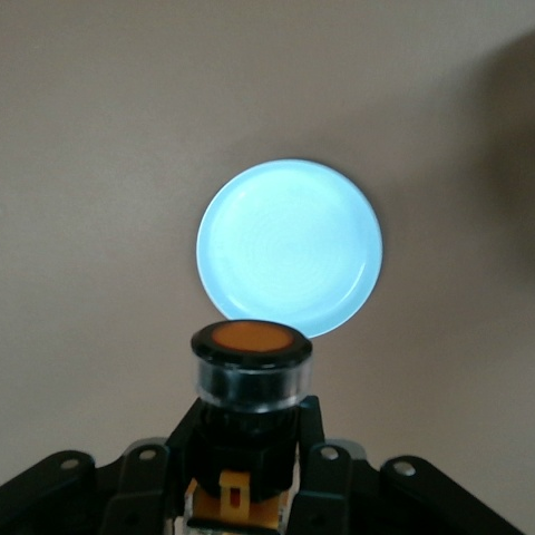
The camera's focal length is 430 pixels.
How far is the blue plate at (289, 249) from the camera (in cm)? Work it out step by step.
Real size ≈ 18.5 cm
Edge pixels: (201, 223), (380, 266)
Size in the image = √((380 - 201)² + (266 - 223)²) = 184 px
Depth = focal length · real size / size in the image = 430 · 18.5 / 184 = 43.2 cm
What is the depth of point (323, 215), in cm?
43.3
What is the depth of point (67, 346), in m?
0.488
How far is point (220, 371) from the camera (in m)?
0.117
